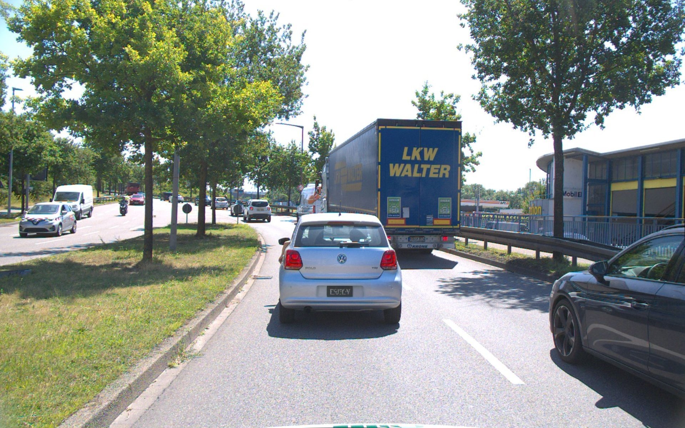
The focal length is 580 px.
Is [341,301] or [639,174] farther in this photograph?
[639,174]

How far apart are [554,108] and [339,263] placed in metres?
8.87

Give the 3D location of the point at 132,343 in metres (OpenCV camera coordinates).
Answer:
(-2.14, 1.26, 5.72)

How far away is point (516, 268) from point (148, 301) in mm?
9435

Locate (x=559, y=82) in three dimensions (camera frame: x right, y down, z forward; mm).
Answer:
(5047, -2926, 13768)

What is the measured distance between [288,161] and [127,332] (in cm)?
5590

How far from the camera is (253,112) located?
14.0 metres

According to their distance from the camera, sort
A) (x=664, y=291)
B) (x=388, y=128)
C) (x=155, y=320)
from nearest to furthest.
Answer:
(x=664, y=291) < (x=155, y=320) < (x=388, y=128)

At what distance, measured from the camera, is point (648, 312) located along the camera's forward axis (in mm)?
4490

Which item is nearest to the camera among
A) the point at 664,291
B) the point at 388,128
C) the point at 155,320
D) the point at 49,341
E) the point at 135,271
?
the point at 664,291

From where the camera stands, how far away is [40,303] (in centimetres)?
860

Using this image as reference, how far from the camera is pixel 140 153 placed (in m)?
14.9

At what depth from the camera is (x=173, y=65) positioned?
1168 centimetres

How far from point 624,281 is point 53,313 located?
6.86 m

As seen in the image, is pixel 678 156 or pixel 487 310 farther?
pixel 678 156

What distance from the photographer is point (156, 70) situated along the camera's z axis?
38.1 ft

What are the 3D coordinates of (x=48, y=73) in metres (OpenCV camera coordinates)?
(-6.37, -2.77, 12.24)

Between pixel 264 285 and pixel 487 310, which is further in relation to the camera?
pixel 264 285

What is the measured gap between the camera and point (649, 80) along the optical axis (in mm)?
13032

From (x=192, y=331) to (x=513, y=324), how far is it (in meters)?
4.23

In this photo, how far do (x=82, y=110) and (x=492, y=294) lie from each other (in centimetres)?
868

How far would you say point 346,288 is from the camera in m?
7.26

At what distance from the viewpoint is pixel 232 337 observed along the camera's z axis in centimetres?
694
